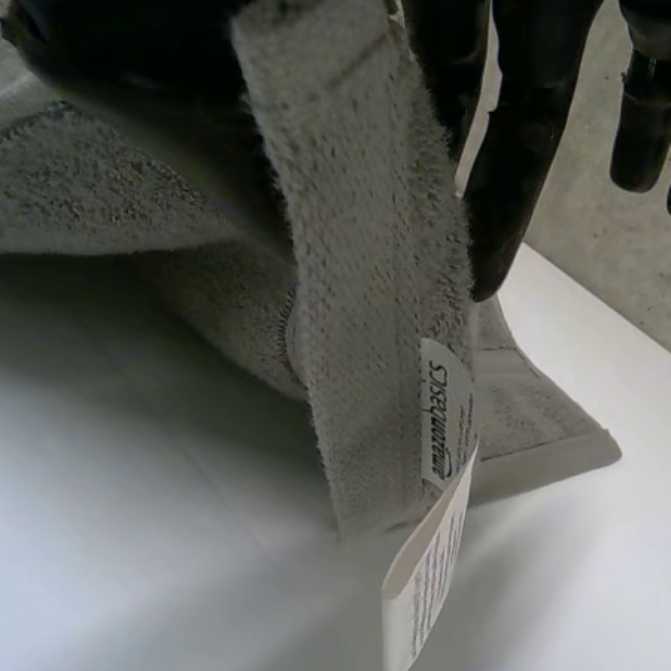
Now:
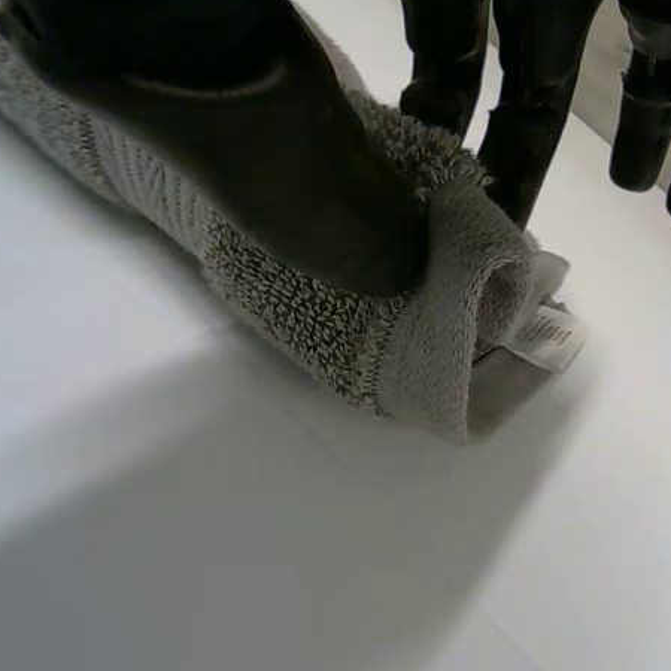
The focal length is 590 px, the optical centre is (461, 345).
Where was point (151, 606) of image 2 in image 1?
out of view
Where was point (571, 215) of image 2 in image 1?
[652, 448]
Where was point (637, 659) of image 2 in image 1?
out of view
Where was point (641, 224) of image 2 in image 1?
out of view
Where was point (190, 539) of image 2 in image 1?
out of view
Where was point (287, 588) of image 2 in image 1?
out of view
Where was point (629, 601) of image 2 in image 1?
out of view
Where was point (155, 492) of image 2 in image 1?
out of view
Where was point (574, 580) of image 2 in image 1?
out of view
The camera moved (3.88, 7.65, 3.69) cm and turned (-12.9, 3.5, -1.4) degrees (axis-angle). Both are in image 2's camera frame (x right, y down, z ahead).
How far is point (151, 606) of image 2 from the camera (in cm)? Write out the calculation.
In image 1: out of view, so can't triangulate
Depth ≈ 16.8 cm
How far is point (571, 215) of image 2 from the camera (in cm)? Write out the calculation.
In image 1: (652, 448)
Lens distortion: small
Without the rotation = (652, 448) rotated by (12.9, -3.5, 1.4) degrees = (610, 318)
Shift in y = 318 − 215 = 103 px
Pixels from centre = 318 − 345 = -27 px
Depth = (focal length × move down − pixels from centre × move ahead) / shift = (590 × 7.65 − (-27) × 3.69) / 103 = (4513.5 − (-99.63)) / 103 = 4613.13 / 103 = 44.8 cm
